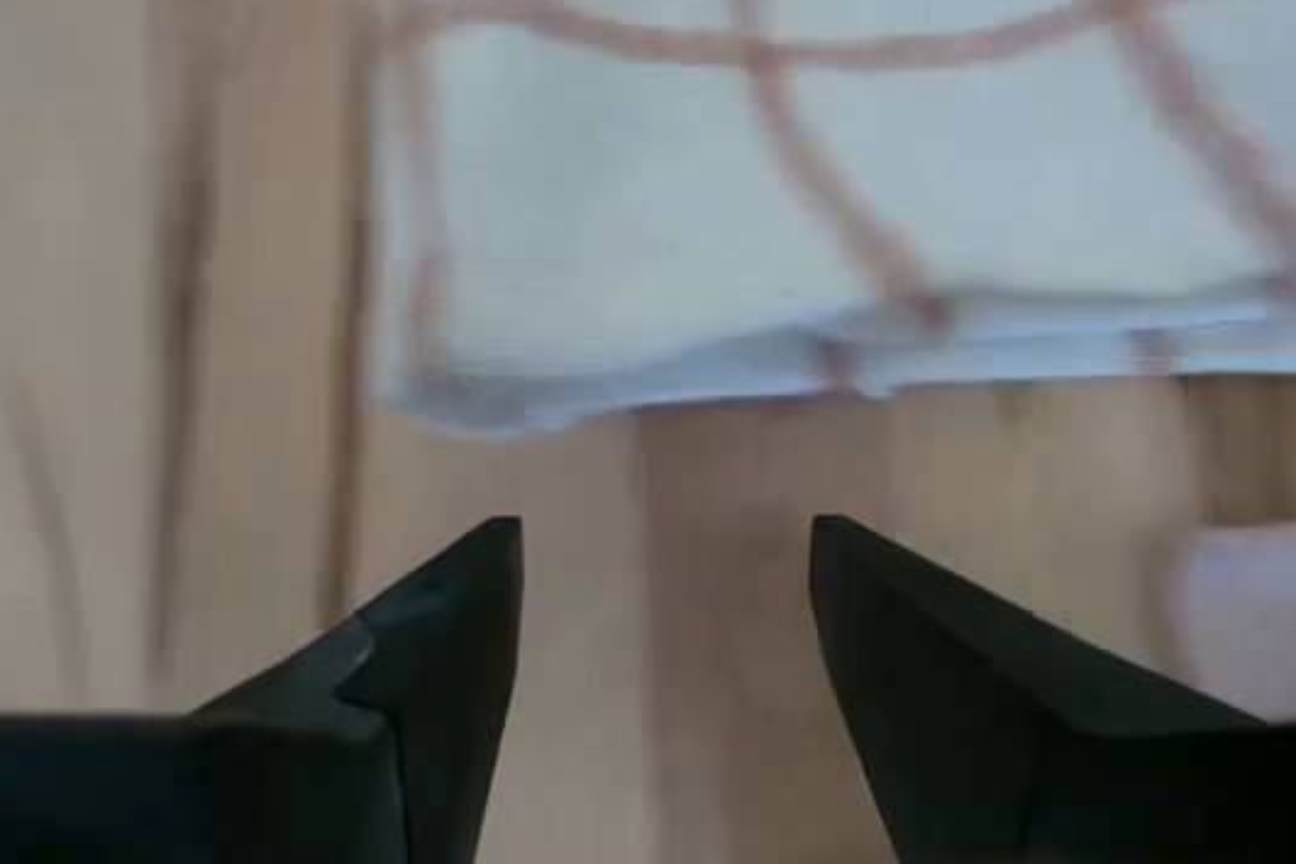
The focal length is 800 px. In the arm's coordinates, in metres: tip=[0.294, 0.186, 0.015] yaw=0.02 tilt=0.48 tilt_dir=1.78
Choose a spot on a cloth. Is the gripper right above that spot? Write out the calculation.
Cloth: pixel (1033, 181)
Where the gripper would land: (679, 550)
Error right in the image ≈ 0.061 m
Error up in the image ≈ 0.063 m
Image right, in the arm's axes = (cos(yaw), sin(yaw)) = (cos(0.02), sin(0.02)) = (1.000, 0.020)
Image up, in the arm's axes = (-sin(yaw), cos(yaw)) = (-0.020, 1.000)
Move = error right × image right + error up × image up = 0.061 × (1.000, 0.020) + 0.063 × (-0.020, 1.000) = (0.060, 0.064) m
Target = tip + move = (0.294, 0.186) + (0.060, 0.064) = (0.354, 0.250) m
Distance to move = √(0.060² + 0.064²) = 0.088 m
Lined up (within 0.02 m)? 0.088 ≥ 0.02, so no
